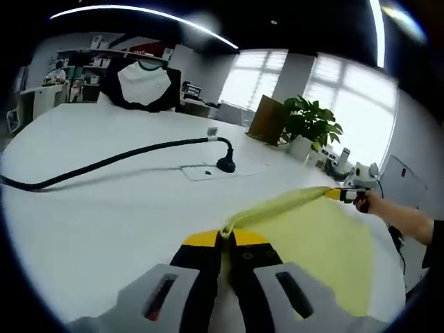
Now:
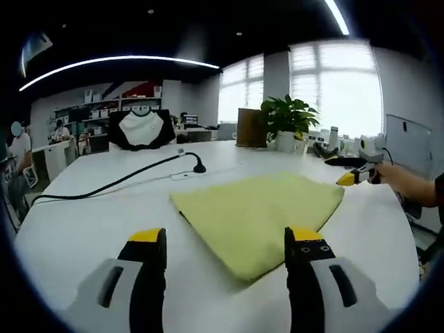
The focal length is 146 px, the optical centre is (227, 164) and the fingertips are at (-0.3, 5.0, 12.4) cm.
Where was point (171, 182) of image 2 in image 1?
[188, 182]
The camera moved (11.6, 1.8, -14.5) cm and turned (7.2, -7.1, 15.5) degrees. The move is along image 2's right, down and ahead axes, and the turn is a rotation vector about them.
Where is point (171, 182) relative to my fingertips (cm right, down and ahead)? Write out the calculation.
In image 1: (188, 182)
Lens distortion: small
With the camera's turn undone = (188, 182) rotated by (-7.2, 7.1, -15.5) degrees = (215, 208)
Disparity in x = 215 - 171 = 44 px
Pixels from centre = 215 - 227 = -12 px
Depth = (focal length × move right - pixels from centre × move ahead) / disparity = (146 × 11.6 - (-12) × (-14.5)) / 44 = (1693.6 - 174) / 44 = 1519.6 / 44 = 34.5 cm
Right of the camera ≈ -13.9 cm
Down from the camera ≈ 4.4 cm
Offset = (right, down, depth) - fingertips = (-13.9, 4.4, 34.5) - (-0.3, 5.0, 12.4) = (-13.6, -0.6, 22.1) cm
If I closed now, would that point be between the fingertips? no
